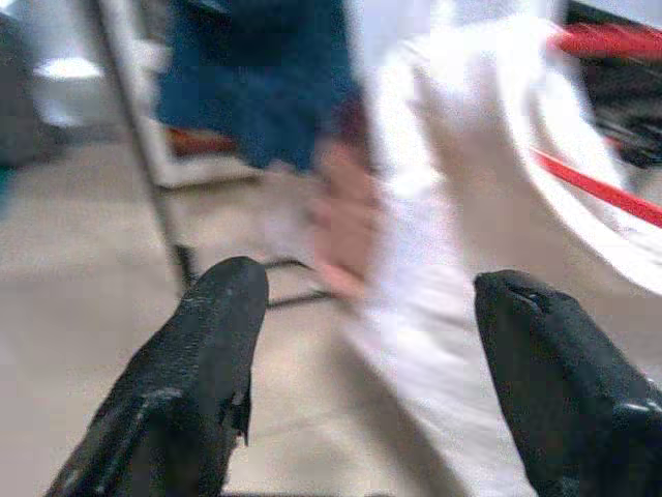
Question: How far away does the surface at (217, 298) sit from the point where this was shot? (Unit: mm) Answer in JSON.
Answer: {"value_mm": 75}

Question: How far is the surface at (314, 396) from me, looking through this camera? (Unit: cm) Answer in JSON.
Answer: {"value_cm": 88.8}

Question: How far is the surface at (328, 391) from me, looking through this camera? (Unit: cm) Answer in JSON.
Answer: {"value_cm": 89.4}

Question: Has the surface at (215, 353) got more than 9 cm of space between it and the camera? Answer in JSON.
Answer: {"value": false}

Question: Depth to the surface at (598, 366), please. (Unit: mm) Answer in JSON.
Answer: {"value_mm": 62}

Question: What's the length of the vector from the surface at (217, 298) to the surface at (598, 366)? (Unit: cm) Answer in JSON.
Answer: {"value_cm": 6.2}

